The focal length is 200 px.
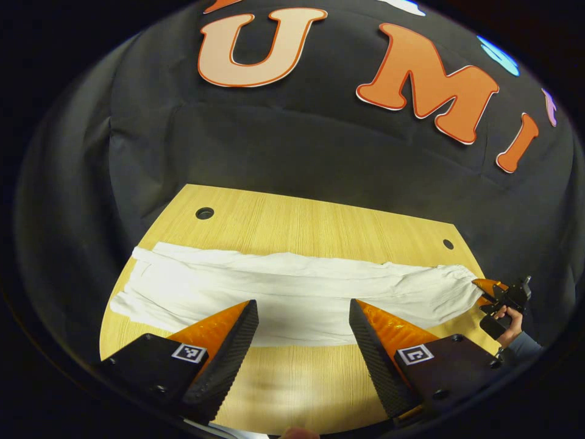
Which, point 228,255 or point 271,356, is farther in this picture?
point 228,255

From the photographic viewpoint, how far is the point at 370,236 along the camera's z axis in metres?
0.59

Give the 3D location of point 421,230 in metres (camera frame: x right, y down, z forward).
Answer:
(0.523, 0.047, 0.669)

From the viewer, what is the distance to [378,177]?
0.54m

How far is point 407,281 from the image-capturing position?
43.7 centimetres

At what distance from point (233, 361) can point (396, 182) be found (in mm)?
628

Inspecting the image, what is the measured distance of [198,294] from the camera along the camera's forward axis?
1.176 ft

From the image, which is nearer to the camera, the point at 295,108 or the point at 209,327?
the point at 209,327

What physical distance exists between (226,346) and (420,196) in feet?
2.31

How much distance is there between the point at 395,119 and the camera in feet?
1.20

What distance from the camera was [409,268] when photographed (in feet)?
1.58

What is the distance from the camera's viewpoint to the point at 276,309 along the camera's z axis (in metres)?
0.36

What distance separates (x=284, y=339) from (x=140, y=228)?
654mm

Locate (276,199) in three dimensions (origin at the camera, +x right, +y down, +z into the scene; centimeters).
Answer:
(-5.5, -8.2, 68.6)

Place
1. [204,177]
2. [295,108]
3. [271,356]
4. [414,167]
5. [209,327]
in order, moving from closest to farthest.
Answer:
[209,327]
[271,356]
[295,108]
[414,167]
[204,177]

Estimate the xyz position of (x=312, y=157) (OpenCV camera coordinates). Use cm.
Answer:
(5.5, -19.9, 51.8)

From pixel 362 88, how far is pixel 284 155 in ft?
0.99

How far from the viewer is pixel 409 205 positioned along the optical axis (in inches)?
24.29

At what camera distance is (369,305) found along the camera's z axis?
123 millimetres

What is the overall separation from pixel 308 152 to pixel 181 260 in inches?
18.09

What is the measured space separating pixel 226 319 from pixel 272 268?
0.34 m

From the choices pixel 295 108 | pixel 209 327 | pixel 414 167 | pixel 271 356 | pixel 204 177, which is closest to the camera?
pixel 209 327

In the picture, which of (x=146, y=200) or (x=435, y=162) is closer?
(x=435, y=162)
